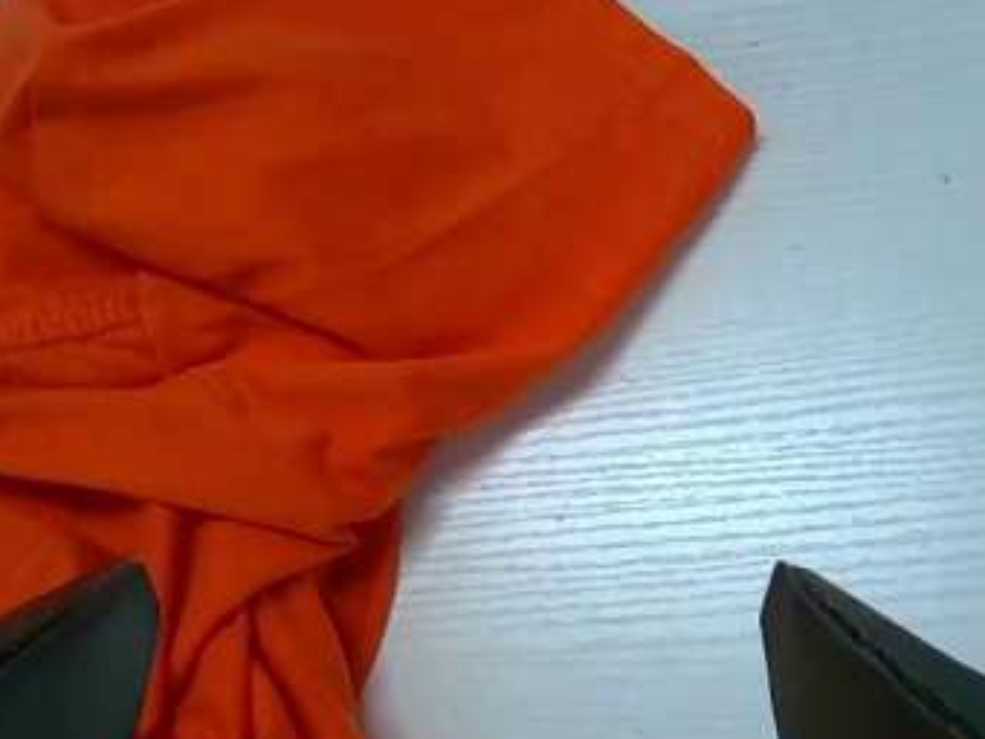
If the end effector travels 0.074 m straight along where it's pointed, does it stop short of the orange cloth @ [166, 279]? Yes.
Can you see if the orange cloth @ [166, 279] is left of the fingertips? Yes.
